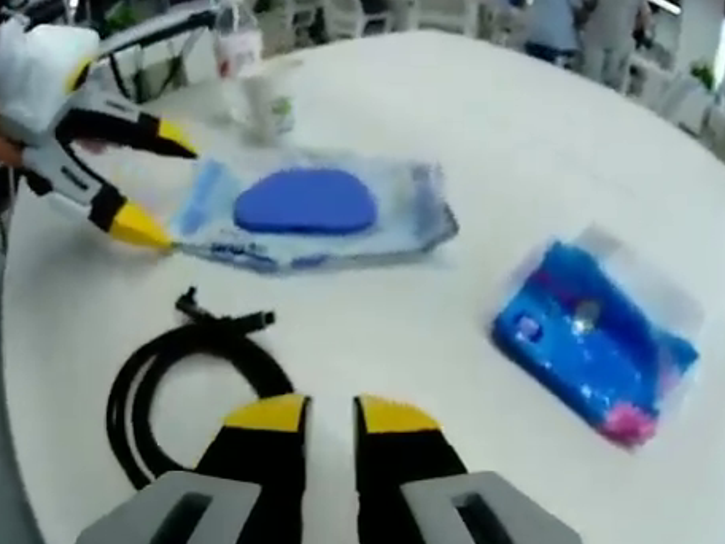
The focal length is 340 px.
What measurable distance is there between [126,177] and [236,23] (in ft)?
0.727

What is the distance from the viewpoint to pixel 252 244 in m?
0.231

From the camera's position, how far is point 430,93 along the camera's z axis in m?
0.442

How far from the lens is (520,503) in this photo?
5.1cm

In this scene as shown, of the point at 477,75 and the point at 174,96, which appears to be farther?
the point at 477,75

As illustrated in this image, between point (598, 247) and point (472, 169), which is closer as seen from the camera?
point (598, 247)

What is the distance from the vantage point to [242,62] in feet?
1.029

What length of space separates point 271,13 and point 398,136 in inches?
184.12

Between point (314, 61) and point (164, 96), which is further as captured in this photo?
point (314, 61)

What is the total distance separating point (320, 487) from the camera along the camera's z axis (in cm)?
13.3

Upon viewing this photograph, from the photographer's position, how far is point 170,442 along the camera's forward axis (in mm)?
139

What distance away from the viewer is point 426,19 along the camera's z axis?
2.047 m

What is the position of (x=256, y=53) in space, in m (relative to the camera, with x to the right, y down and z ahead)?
(-0.118, -0.255, 0.319)

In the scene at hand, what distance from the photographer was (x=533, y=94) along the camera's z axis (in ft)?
1.575

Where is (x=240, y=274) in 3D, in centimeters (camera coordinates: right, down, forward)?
(-8.1, 0.2, 21.6)

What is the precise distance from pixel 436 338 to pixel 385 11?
128.90 inches

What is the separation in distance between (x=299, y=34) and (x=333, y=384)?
4.421 metres

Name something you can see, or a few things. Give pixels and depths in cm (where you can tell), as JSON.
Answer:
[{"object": "coiled black cable", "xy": [191, 377]}, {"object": "blue plastic packet", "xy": [592, 338], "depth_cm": 16.7}]
